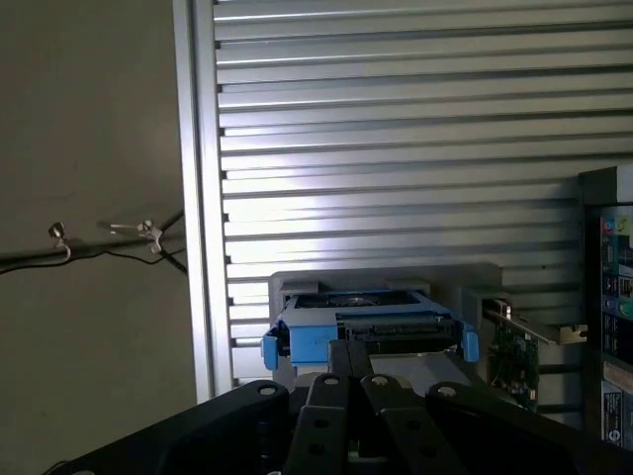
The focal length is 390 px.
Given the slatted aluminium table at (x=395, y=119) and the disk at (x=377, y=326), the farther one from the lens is the slatted aluminium table.
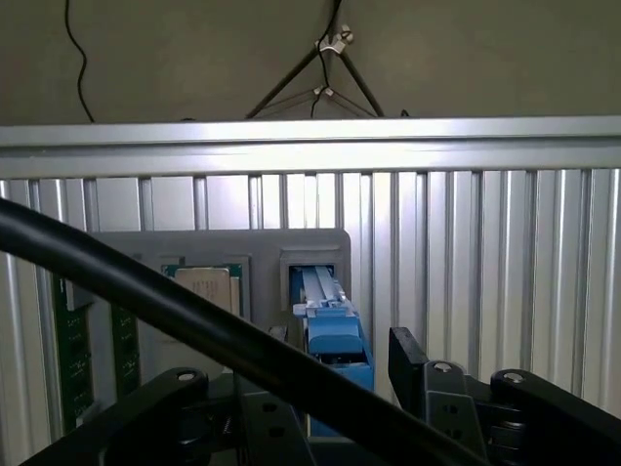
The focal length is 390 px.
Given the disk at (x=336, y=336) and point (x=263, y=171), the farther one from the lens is point (x=263, y=171).
